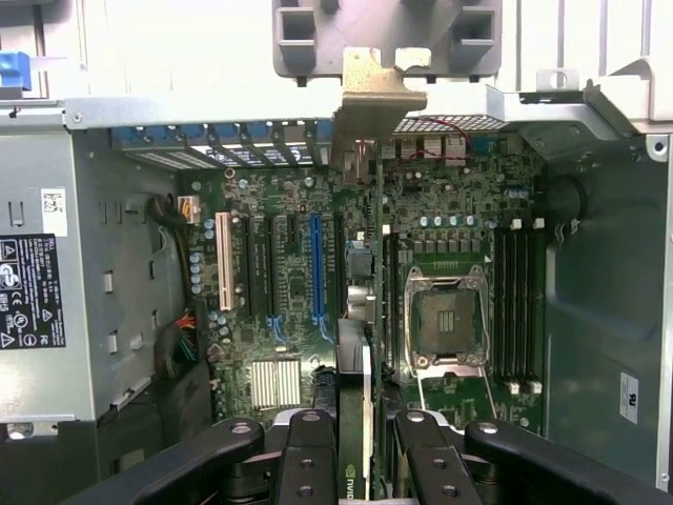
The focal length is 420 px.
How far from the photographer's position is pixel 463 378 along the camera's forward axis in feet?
1.257

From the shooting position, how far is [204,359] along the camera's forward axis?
1.194ft

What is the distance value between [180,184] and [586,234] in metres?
0.338

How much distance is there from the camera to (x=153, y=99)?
216 millimetres

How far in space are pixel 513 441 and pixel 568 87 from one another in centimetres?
21.5

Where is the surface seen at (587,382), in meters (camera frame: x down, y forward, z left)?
(0.097, 0.318, -0.195)

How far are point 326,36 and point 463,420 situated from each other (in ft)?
1.234

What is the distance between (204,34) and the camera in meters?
0.378

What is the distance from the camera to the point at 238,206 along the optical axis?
0.370m

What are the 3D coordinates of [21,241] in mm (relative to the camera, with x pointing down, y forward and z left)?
(-9, 225, 173)

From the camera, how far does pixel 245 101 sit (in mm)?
217

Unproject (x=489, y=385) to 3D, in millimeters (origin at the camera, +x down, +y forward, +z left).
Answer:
(118, 380, -142)

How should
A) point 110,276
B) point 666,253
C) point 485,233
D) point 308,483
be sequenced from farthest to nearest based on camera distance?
point 485,233
point 110,276
point 666,253
point 308,483

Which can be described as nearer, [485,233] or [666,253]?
[666,253]

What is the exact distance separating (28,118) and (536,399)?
440mm

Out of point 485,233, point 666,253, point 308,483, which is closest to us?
point 308,483

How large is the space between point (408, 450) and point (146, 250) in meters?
0.275

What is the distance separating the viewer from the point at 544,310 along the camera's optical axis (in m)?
0.377

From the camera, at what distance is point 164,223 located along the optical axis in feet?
1.030

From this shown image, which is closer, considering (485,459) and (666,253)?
(485,459)

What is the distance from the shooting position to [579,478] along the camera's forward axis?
79 mm

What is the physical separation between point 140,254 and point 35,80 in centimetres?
12.2

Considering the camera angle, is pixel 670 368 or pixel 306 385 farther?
pixel 306 385
